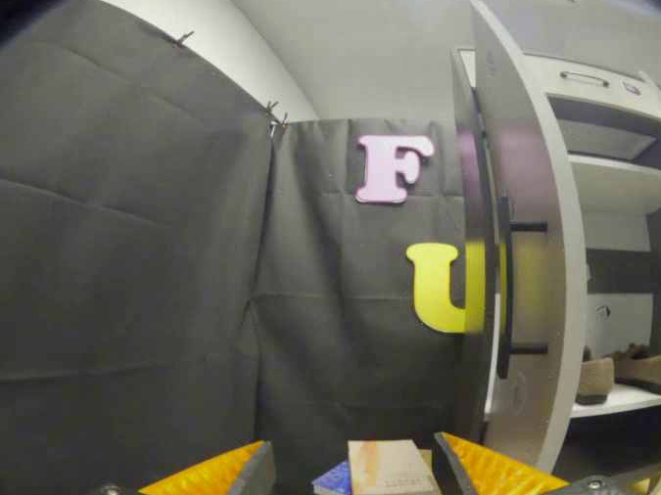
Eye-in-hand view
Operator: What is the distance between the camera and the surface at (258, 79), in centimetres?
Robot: It's 174.8 centimetres away.
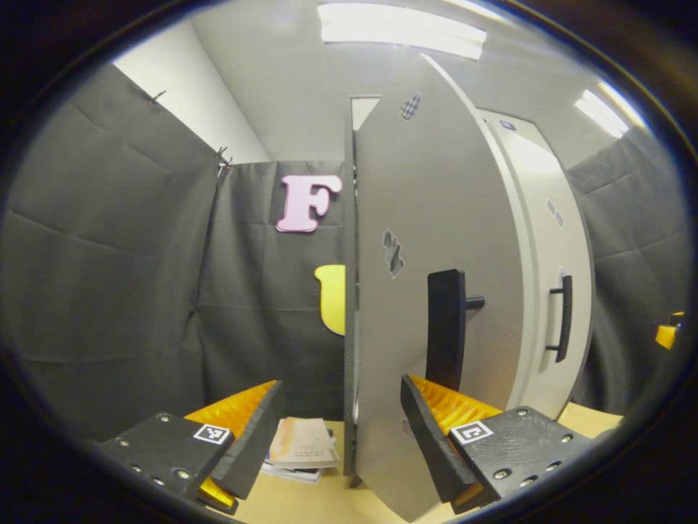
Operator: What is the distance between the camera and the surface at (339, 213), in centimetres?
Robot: It's 105.2 centimetres away.
